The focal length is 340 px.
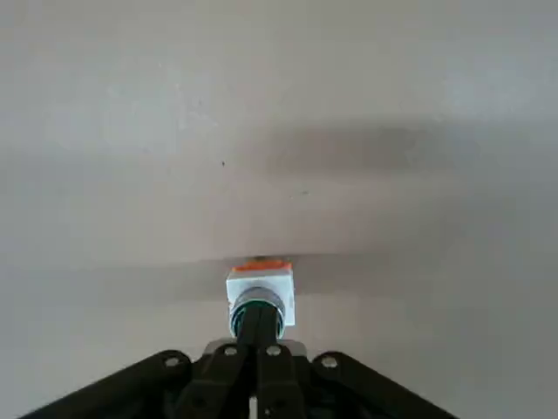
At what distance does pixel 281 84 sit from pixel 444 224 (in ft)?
0.458

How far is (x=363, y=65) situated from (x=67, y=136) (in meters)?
0.188

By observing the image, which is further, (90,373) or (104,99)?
(90,373)

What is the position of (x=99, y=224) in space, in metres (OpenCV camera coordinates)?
(-0.121, 0.007, 0.225)

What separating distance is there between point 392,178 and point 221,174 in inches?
4.34

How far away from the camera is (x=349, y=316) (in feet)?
0.787

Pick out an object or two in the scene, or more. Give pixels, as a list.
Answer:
- green button switch (258, 300)

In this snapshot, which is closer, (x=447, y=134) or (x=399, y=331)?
(x=447, y=134)

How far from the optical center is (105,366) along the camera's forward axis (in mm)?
250

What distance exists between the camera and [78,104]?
0.680ft

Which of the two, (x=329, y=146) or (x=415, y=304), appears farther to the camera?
(x=415, y=304)

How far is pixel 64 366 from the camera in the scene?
0.250 metres

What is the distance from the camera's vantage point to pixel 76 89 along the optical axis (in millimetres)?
205

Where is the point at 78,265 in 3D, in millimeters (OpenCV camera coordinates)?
(-140, 35, 232)

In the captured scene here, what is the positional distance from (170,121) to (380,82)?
0.131 meters

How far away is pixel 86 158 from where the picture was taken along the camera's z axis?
215mm

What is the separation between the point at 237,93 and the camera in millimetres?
206

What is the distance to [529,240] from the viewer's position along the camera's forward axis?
226mm
